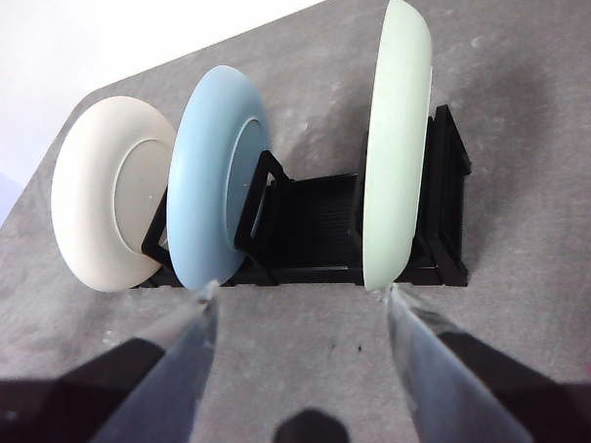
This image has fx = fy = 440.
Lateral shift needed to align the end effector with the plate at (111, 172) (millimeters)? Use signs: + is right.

-177

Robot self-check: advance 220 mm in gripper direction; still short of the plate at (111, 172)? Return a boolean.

true

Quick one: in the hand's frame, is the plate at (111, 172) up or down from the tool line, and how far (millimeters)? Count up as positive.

-41

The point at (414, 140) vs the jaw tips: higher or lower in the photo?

higher

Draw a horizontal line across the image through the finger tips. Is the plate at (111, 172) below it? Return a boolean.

false

